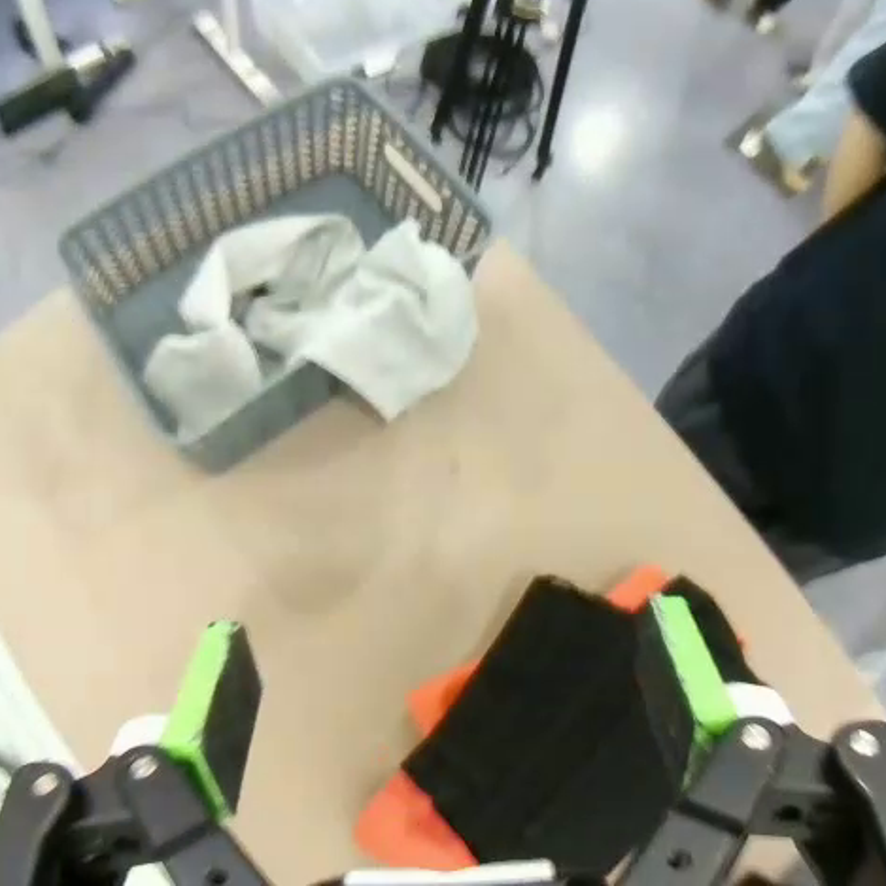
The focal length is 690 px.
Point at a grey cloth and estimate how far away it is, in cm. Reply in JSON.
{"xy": [380, 318], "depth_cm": 47.1}
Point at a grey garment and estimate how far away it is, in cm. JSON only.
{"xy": [805, 131], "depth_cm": 172.1}
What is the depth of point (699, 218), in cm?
182.7
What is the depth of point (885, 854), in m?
0.07
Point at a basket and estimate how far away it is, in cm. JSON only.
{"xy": [331, 150], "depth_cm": 61.3}
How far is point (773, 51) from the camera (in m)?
2.17
